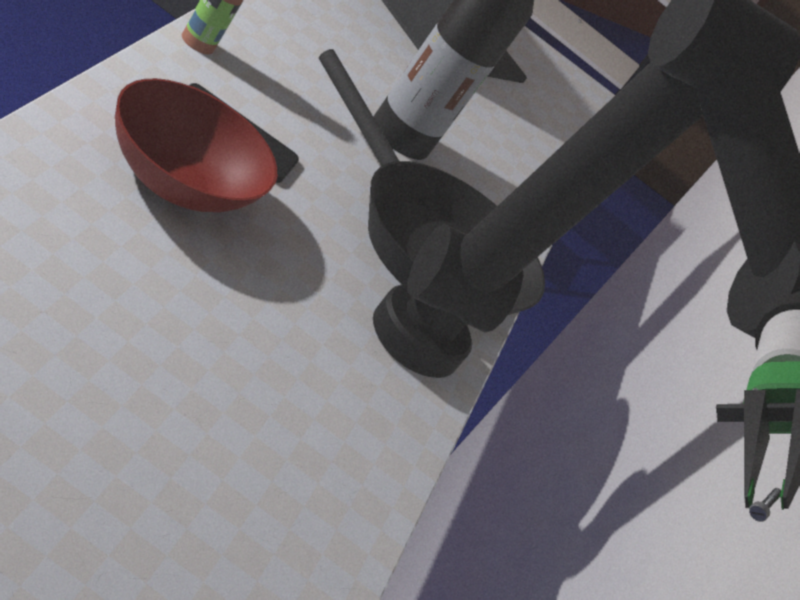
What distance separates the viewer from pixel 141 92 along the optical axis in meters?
1.321

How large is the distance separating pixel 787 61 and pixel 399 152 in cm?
69.9

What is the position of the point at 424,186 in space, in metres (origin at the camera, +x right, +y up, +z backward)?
(0.030, 0.137, -1.560)

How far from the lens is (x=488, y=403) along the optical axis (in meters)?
3.004

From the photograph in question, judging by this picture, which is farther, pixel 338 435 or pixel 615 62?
pixel 615 62

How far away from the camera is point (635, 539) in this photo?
1257 millimetres

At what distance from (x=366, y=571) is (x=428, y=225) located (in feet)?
1.841

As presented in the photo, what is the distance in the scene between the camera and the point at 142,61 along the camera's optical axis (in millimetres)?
1453

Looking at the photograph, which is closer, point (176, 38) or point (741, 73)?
point (741, 73)

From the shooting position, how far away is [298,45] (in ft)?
5.558

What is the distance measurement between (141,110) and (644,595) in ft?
2.262

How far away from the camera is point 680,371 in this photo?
1.522 m

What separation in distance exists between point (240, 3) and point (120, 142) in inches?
13.17

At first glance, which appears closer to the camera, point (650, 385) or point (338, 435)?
point (338, 435)

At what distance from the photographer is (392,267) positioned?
141.9cm

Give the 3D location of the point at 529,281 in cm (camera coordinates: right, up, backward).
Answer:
(15.3, 2.2, -152.4)

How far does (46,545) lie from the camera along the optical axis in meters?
0.923

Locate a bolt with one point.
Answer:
(763,507)
